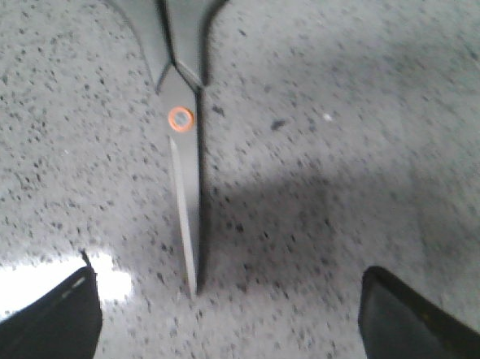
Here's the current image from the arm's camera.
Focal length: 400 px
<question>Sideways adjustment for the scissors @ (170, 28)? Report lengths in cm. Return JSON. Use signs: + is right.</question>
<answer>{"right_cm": -2.9}</answer>
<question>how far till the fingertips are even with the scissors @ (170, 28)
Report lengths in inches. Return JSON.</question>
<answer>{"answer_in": 3.9}</answer>
